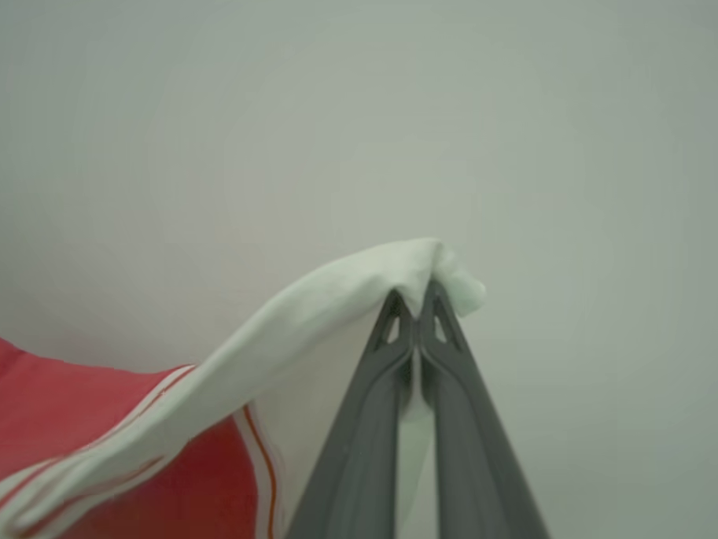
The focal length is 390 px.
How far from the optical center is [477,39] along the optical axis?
250mm

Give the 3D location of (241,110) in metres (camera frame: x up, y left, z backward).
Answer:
(0.122, 0.089, -0.307)

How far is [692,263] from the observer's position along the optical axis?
0.227 metres

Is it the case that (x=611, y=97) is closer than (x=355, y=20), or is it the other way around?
(x=611, y=97)

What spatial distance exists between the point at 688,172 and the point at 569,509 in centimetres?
26.4

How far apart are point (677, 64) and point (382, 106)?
0.198 meters

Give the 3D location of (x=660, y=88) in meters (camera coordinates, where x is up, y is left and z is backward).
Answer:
(0.121, -0.198, -0.224)

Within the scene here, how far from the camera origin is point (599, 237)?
0.240 meters

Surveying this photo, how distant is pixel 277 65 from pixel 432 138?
13.2 cm

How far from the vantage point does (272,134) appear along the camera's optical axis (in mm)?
299

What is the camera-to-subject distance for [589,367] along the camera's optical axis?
0.253 m

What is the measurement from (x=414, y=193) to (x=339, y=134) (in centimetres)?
7.0

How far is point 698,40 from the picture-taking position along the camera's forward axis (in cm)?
21.2

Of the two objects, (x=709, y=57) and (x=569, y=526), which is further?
(x=569, y=526)

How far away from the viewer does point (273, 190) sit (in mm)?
304

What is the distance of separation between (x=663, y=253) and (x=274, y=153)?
287 millimetres

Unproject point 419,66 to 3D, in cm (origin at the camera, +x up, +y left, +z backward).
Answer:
(14.0, -4.2, -26.0)

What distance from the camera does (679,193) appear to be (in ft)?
0.743

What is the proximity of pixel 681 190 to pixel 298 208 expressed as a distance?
0.882 feet

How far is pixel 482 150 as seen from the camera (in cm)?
25.2
